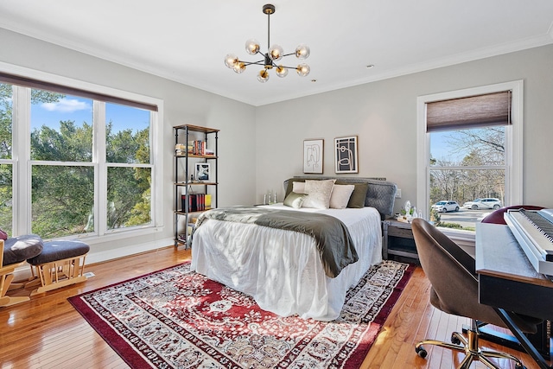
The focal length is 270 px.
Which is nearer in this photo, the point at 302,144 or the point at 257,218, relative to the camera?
the point at 257,218

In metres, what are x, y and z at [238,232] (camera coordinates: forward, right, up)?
(2.67, -0.38, -0.47)

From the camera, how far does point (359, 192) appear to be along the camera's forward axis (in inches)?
153

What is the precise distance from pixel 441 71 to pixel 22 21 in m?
4.90

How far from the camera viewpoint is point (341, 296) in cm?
226

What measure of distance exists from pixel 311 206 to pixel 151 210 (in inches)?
95.4

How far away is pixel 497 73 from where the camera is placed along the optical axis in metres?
3.27

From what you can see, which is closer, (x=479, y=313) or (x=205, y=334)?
(x=479, y=313)

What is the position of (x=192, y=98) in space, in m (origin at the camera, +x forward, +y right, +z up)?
(4.53, -1.42, 1.44)

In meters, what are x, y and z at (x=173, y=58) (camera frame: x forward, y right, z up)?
(3.61, -1.39, 1.69)

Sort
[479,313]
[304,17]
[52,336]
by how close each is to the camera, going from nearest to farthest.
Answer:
1. [479,313]
2. [52,336]
3. [304,17]

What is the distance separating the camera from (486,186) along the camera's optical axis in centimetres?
342

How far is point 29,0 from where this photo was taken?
2.40 meters

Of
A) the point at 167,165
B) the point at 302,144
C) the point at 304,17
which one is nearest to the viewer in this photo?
the point at 304,17

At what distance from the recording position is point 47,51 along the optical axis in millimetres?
3035

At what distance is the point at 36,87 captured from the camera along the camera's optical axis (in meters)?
2.96

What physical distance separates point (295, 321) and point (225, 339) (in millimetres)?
560

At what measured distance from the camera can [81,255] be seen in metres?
2.81

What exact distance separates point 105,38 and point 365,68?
336 cm

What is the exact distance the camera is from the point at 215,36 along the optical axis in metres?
3.05

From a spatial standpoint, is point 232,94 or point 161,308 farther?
point 232,94

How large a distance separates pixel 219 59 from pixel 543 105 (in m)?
3.91

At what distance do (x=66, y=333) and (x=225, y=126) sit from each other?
3846mm
